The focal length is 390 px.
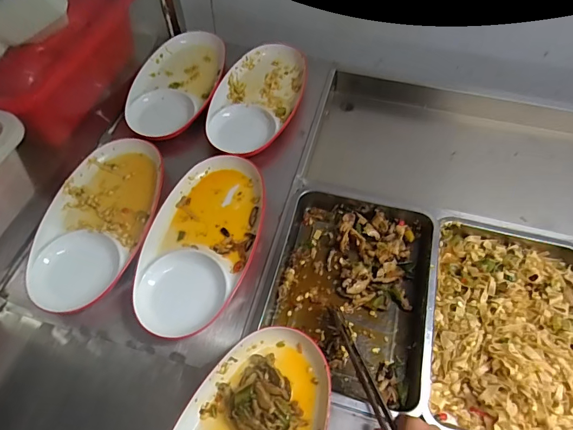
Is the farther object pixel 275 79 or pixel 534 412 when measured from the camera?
pixel 275 79

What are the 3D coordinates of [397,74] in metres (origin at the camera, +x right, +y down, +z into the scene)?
(0.439, -0.554, 1.552)

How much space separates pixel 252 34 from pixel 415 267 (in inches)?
48.53

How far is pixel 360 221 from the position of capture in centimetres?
72.1

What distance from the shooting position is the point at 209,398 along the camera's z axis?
0.527 meters

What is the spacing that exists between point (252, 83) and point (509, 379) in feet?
2.470

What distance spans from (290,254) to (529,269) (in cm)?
39.7

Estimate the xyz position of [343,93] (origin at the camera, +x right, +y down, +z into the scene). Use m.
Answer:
(0.141, -0.303, 0.980)

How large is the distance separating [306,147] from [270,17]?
964mm

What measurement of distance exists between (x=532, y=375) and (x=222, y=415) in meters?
0.423

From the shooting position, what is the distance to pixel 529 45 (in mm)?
1391

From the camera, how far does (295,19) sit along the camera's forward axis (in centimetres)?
151.9

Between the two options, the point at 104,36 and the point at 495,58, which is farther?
the point at 495,58

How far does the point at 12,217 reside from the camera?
70.1 centimetres

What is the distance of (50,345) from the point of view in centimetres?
58.9

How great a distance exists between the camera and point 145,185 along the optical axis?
74.4 cm

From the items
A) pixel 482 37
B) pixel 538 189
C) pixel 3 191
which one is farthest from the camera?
pixel 482 37

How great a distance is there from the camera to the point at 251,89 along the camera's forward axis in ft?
2.956

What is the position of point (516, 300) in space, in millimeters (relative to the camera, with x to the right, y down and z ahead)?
(362, 135, 620)

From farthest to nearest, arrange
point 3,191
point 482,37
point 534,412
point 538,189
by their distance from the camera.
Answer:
point 482,37, point 538,189, point 3,191, point 534,412

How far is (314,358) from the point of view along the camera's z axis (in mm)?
550

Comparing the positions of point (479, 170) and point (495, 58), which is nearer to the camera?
point (479, 170)

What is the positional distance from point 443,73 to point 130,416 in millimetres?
1525
